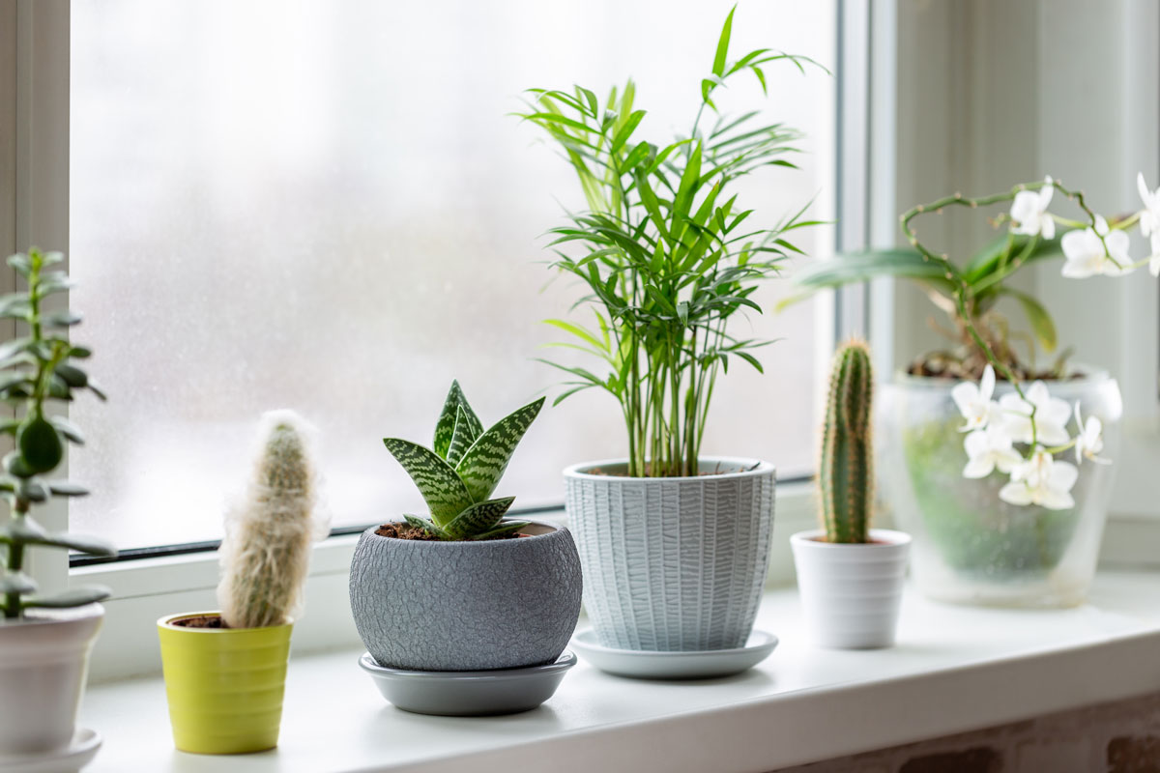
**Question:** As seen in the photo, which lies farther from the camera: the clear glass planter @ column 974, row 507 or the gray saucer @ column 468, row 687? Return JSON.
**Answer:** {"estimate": "clear glass planter"}

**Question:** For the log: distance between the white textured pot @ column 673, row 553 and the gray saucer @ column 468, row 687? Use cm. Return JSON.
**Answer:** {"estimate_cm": 15.7}

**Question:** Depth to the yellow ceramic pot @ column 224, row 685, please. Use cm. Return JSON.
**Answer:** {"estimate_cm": 95.6}

